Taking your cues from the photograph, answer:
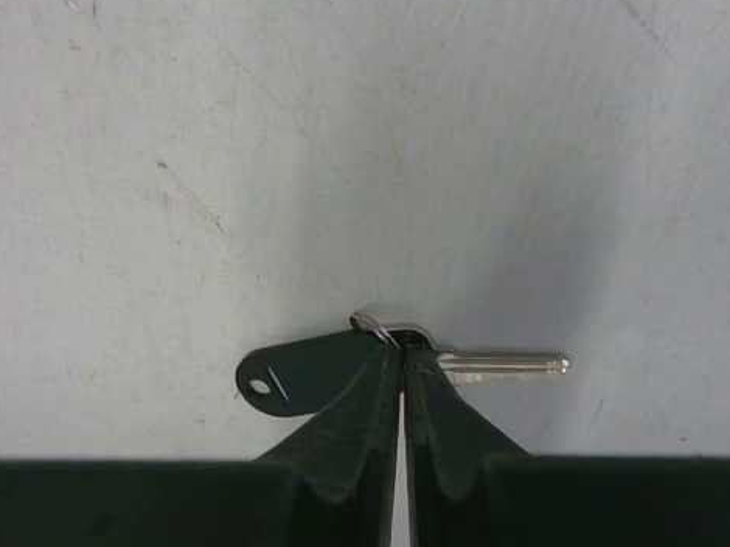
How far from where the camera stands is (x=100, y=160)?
14.6 cm

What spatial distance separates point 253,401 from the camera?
0.564 ft

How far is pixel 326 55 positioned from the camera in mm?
124

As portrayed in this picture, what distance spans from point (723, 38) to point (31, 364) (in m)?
0.192

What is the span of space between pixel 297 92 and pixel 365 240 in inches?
1.40

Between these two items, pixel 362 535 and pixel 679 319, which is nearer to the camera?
pixel 362 535

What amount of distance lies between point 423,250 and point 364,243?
0.045 ft

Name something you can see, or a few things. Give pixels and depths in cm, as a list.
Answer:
- silver blade (502, 365): 15.0 cm
- black plastic tag (309, 372): 16.2 cm

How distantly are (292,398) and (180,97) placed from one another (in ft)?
0.267

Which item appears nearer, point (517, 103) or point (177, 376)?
point (517, 103)

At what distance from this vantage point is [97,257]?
160 mm

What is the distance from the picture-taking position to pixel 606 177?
12.4 cm

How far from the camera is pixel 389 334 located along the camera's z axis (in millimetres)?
153

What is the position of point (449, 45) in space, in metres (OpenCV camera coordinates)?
(0.017, -0.044, 0.118)

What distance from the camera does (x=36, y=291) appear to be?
6.67 inches

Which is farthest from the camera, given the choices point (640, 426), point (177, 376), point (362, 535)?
point (177, 376)

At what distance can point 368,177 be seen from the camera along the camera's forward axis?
0.135 meters

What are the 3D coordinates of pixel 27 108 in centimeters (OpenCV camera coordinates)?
(-7.6, -3.7, 14.4)
